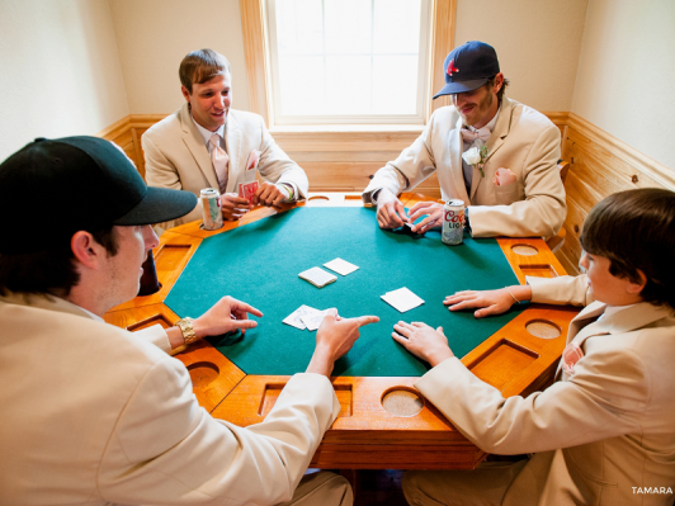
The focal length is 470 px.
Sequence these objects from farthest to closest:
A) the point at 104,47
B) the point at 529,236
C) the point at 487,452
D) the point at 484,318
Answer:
the point at 104,47, the point at 529,236, the point at 484,318, the point at 487,452

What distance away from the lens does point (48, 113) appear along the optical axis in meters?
2.60

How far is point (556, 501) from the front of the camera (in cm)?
111

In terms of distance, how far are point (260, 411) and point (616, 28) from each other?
3053mm

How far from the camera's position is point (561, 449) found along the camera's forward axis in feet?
3.77

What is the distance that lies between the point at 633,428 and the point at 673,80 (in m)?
1.95

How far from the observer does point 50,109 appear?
8.59 ft

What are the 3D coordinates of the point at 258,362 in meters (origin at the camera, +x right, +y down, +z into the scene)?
(-0.21, 0.29, 1.28)

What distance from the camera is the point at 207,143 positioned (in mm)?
2520

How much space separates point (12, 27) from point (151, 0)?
4.17 feet

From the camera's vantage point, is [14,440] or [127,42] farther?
[127,42]

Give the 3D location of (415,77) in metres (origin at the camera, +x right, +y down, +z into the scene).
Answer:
(0.61, -1.36, 3.64)

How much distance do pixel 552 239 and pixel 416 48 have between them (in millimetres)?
2007

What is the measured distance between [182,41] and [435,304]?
296 centimetres

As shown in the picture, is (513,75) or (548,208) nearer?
(548,208)

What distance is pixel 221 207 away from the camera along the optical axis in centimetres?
213

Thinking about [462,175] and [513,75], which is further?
[513,75]

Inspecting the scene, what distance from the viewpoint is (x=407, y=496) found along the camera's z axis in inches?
53.7

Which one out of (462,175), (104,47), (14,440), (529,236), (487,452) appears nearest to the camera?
(14,440)

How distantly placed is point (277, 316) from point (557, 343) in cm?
83

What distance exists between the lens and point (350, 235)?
202 cm

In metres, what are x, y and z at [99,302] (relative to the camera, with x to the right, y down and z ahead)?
(-0.49, 0.10, 0.98)

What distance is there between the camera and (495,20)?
3.25 m
